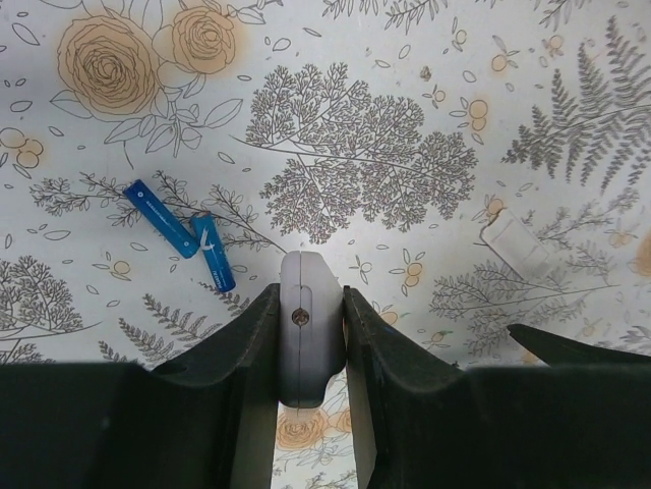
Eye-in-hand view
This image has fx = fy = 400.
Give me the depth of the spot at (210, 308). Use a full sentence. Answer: The distance from the camera to the spot at (210, 308) is 8.7 inches.
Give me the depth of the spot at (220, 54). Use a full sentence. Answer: The distance from the camera to the spot at (220, 54) is 6.8 inches.
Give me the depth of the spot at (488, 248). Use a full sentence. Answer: The distance from the camera to the spot at (488, 248) is 9.8 inches.
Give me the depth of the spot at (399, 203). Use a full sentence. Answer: The distance from the camera to the spot at (399, 203) is 8.8 inches.
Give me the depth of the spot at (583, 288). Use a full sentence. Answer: The distance from the camera to the spot at (583, 288) is 11.2 inches.
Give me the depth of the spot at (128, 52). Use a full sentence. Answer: The distance from the camera to the spot at (128, 52) is 6.5 inches.
